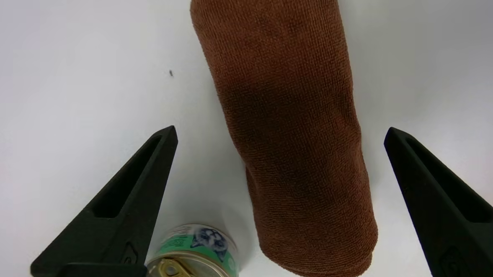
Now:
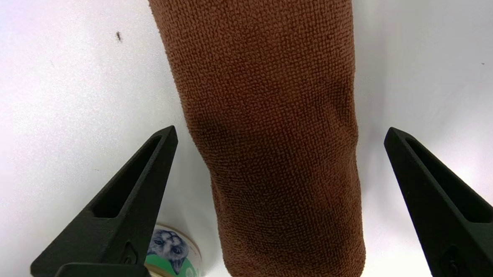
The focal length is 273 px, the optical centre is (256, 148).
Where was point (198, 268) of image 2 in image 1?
[236, 261]
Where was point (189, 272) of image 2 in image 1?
[230, 261]
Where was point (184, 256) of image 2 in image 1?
[225, 248]
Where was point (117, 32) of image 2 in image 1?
[170, 70]
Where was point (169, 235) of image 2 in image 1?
[211, 232]
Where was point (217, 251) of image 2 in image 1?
[253, 243]
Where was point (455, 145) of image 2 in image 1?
[447, 140]
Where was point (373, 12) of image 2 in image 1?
[365, 39]
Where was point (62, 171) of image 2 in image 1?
hidden
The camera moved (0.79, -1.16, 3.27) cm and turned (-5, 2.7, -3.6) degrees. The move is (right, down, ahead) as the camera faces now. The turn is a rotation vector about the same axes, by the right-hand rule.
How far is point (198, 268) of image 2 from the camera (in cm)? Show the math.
Same point in image 1: (236, 261)
Lens distortion: small
With the camera's turn undone = (236, 261) rotated by (5, -2.7, 3.6) degrees = (218, 233)
Shift in y = 233 - 268 = -35 px
Pixels from centre = 233 - 148 = 85 px
Depth = (focal length · move down - pixels from centre · move ahead) / shift = (273 · (-1.16) - 85 · 3.27) / (-35) = (-316.68 - 277.95) / (-35) = -594.63 / (-35) = 17.0 cm
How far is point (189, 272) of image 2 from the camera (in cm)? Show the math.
Same point in image 1: (230, 261)
Lens distortion: small
With the camera's turn undone = (230, 261) rotated by (5, -2.7, 3.6) degrees = (212, 232)
Shift in y = 232 - 272 = -40 px
Pixels from centre = 232 - 148 = 84 px
Depth = (focal length · move down - pixels from centre · move ahead) / shift = (273 · (-1.16) - 84 · 3.27) / (-40) = (-316.68 - 274.68) / (-40) = -591.36 / (-40) = 14.8 cm
